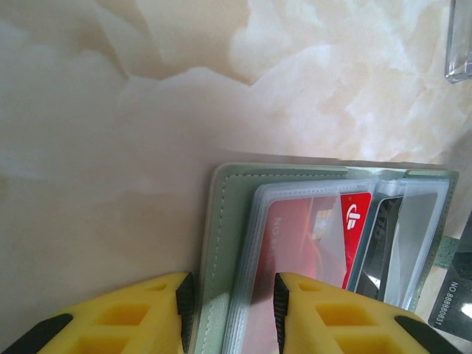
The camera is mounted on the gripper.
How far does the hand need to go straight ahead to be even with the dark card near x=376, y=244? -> Looks like 3.8cm.
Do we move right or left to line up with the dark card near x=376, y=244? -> right
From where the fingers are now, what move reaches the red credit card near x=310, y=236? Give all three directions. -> The fingertips need to go 2.7cm right, 0.8cm up and 1.6cm forward.
